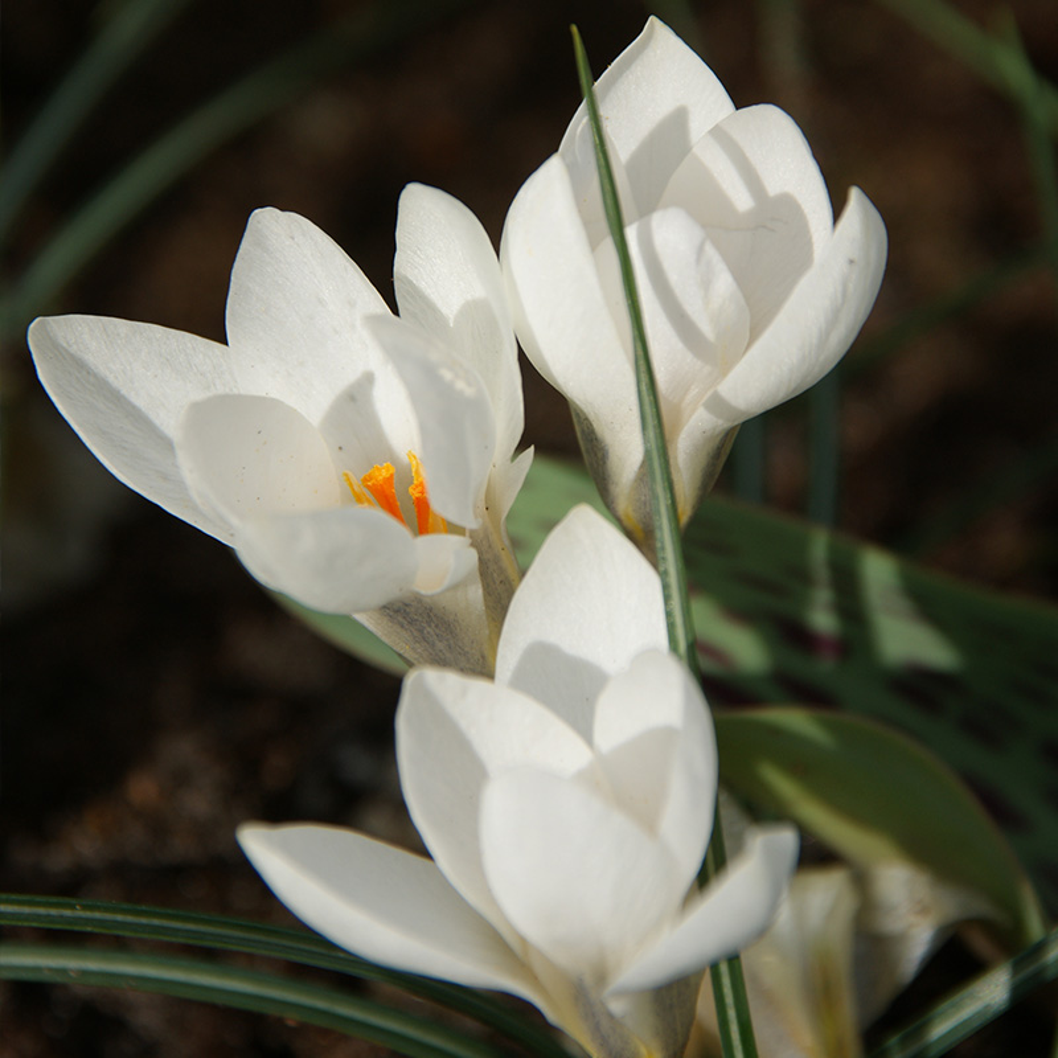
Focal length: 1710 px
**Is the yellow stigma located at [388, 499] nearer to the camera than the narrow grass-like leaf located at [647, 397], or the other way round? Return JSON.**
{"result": "narrow grass-like leaf"}

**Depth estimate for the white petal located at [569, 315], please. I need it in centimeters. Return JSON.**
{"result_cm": 14}

